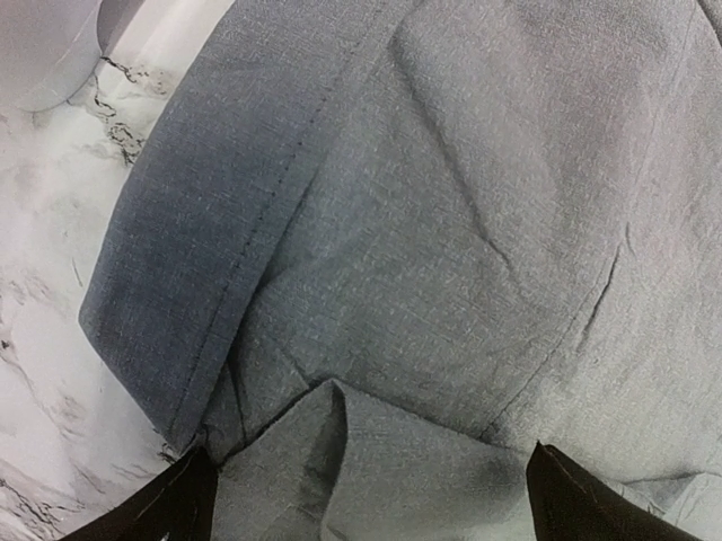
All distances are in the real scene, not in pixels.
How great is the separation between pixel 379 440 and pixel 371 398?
0.012 metres

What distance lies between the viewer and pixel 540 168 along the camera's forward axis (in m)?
0.092

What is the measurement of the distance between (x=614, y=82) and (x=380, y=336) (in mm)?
102

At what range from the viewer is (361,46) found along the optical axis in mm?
84

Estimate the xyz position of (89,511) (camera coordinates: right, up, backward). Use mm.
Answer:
(-106, -89, -99)

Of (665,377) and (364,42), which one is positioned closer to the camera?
(364,42)

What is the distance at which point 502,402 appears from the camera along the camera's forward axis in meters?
0.105

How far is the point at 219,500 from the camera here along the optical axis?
102 millimetres

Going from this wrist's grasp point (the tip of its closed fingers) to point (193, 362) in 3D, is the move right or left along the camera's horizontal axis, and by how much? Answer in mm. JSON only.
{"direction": "left", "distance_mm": 44}

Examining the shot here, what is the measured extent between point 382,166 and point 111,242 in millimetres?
70

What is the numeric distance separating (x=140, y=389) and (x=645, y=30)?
7.20 inches

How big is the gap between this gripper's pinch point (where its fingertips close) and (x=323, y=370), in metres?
0.032

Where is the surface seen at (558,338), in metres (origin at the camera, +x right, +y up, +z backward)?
(0.056, -0.018, -0.101)

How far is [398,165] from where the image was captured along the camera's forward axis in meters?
0.091

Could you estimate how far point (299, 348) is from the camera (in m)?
0.094

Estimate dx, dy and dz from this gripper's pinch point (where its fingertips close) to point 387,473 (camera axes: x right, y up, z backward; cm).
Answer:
(0.5, -0.4, -0.8)

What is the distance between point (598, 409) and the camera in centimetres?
12.7

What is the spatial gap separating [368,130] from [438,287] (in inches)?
1.68

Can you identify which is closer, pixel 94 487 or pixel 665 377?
pixel 94 487

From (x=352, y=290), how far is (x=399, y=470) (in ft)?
0.183

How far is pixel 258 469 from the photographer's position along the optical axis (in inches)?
3.97

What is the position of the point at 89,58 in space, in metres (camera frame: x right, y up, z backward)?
(-0.087, 0.069, -0.083)

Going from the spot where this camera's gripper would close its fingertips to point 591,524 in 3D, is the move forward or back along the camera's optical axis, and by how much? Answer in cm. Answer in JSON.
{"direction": "back", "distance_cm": 3.4}

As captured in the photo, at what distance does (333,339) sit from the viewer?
94 millimetres

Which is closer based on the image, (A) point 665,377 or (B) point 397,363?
(B) point 397,363
